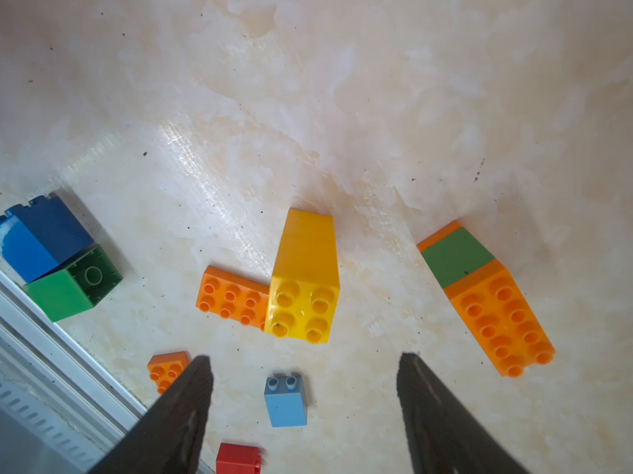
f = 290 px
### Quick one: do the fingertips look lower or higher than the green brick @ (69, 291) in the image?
Lower.

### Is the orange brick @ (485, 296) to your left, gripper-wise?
No.

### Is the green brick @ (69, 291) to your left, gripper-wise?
Yes.

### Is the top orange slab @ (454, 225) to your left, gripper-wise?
No.

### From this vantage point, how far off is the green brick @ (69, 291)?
19.4 cm.

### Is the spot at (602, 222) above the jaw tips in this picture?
Yes.

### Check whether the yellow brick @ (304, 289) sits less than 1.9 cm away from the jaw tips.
No.

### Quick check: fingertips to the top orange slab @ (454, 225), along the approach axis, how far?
10.8 cm.

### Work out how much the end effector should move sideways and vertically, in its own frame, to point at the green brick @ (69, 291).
Left 16.0 cm, down 4.5 cm.

